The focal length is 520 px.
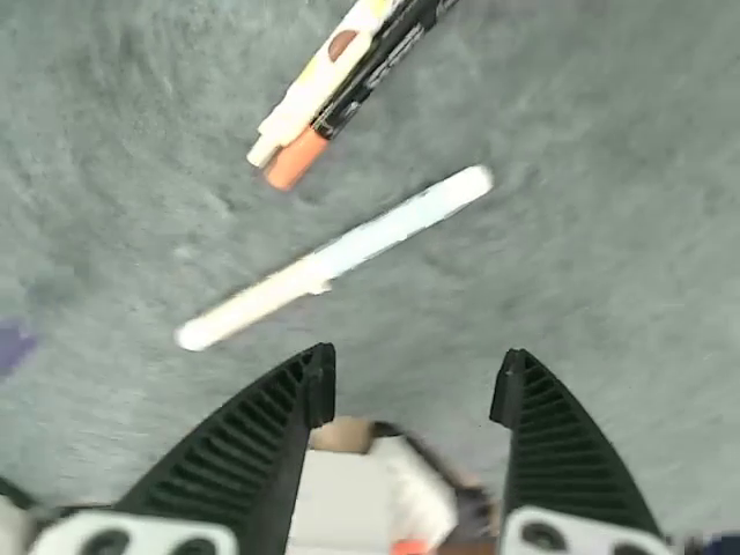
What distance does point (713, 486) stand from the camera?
25.5 centimetres

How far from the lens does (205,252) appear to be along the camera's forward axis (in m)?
0.21

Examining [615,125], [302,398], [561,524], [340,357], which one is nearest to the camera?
[561,524]

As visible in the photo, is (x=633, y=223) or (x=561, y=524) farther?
(x=633, y=223)

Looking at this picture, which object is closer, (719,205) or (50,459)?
(719,205)

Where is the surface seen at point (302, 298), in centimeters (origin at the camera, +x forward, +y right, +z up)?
(21.7, -3.2, -0.9)

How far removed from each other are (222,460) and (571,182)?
156 mm

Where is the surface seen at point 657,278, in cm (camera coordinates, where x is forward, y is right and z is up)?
(20.7, 11.0, 0.0)

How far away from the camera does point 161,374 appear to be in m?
0.24

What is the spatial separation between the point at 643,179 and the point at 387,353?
0.12 metres

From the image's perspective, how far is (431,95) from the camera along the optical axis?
0.18 m

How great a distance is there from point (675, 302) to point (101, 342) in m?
0.24

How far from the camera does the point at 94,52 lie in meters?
0.18

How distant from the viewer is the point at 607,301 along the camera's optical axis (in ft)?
0.70

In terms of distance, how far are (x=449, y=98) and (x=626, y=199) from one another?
7.6cm

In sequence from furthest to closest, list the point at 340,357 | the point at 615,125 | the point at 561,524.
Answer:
the point at 340,357, the point at 615,125, the point at 561,524

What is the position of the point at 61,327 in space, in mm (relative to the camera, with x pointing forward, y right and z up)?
(226, -137, -21)

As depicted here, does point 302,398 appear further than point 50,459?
No

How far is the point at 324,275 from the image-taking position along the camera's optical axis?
0.20m

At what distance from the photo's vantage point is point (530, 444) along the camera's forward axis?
0.10m

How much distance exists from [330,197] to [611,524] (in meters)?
0.15

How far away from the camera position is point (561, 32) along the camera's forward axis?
0.17m

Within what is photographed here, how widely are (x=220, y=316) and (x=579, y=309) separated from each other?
148mm
